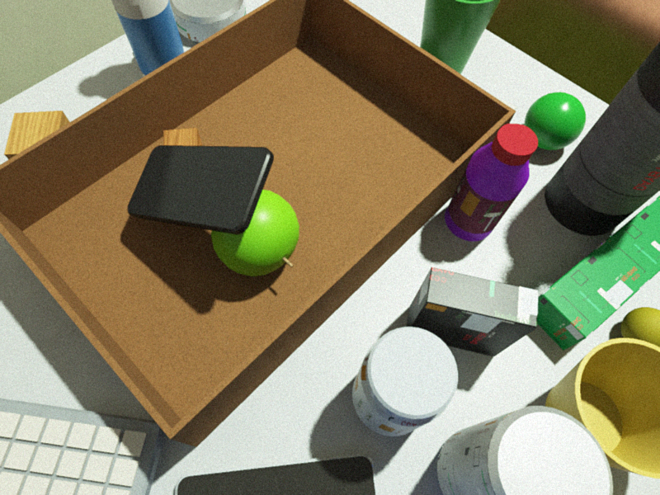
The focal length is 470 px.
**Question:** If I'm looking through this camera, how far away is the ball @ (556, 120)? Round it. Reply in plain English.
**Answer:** The ball @ (556, 120) has a depth from the camera of 45 centimetres.

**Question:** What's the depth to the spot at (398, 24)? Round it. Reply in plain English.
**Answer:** Looking through the camera, the spot at (398, 24) is about 58 centimetres away.

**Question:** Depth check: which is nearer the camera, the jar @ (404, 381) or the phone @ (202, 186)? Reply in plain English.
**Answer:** Looking at the jar @ (404, 381) and the phone @ (202, 186), what sits nearer the lens is the jar.

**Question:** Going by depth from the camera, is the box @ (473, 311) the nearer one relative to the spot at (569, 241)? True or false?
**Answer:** True

